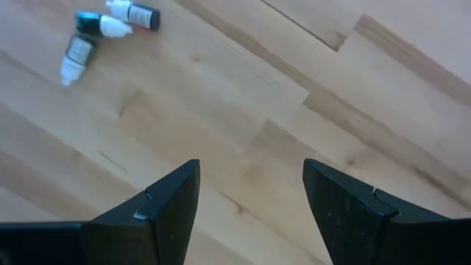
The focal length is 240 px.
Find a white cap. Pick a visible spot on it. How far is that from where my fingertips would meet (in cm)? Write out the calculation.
Where the fingertips would meet: pixel (258, 173), depth ≈ 10.9 cm
White cap: pixel (115, 29), depth ≈ 21.4 cm
Ahead = object depth - fingertip depth = 21.4 - 10.9 = 10.5 cm
Right of the fingertips ≈ -11.9 cm
Down from the fingertips ≈ -11.2 cm
Distance = √(ahead² + right² + down²) = √(10.5² + (-11.9)² + (-11.2)²) = 19.4 cm
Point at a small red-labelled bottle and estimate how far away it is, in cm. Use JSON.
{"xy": [136, 14], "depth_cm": 21.5}
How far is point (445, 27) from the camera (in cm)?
21.9
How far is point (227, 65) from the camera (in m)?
0.230
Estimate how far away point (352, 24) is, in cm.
22.1
